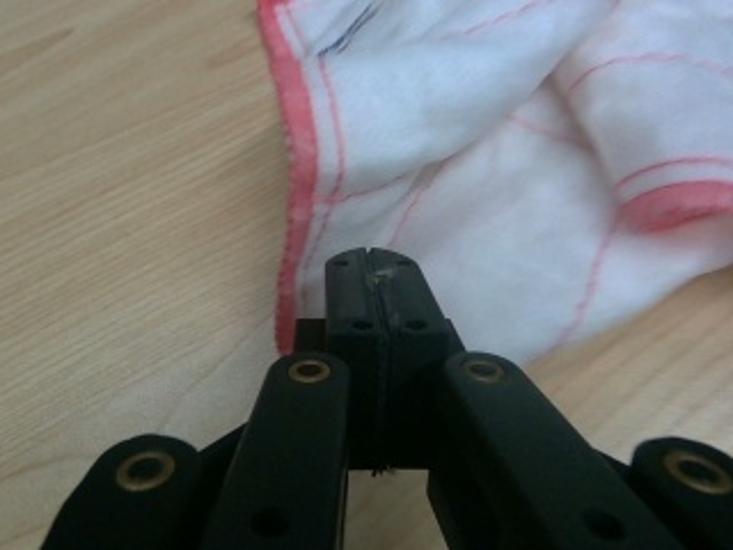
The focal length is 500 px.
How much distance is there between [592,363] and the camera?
12.0 cm

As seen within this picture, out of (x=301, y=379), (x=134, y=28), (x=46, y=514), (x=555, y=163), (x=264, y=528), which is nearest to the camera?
(x=264, y=528)

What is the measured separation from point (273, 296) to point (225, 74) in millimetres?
87

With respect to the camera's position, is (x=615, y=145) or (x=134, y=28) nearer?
(x=615, y=145)

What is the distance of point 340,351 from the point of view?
7.8cm

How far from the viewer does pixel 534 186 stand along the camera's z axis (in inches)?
5.18

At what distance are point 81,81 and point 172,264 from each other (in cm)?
8.9

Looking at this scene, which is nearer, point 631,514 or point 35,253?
point 631,514

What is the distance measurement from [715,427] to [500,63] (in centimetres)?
9.4

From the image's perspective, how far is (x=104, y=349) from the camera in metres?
0.125

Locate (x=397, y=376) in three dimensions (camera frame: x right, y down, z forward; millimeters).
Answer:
(5, 16, 78)

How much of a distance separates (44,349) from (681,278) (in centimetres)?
15.7

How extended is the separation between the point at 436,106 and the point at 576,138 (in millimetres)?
43

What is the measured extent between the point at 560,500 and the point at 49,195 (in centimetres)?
16.0

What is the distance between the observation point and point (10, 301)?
0.432 ft

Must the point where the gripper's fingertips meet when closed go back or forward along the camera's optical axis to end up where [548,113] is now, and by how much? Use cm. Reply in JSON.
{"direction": "forward", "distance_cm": 2.6}

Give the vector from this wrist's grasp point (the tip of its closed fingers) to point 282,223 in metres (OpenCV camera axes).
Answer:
(-0.023, -0.022, 0.026)

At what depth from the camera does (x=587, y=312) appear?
0.115 meters

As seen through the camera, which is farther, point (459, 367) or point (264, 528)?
point (459, 367)

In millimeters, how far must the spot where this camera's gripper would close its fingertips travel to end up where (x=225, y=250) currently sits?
47

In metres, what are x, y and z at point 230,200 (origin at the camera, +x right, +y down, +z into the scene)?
(-0.040, -0.022, 0.144)

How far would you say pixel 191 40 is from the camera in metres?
0.176

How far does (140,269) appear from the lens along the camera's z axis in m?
0.135

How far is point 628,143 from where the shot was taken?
121mm

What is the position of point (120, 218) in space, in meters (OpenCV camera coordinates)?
(-0.074, -0.017, 0.142)

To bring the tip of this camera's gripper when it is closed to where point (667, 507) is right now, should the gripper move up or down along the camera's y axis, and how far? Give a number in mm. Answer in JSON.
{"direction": "down", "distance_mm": 17}

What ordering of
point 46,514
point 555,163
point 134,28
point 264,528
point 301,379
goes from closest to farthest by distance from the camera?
point 264,528 → point 301,379 → point 46,514 → point 555,163 → point 134,28
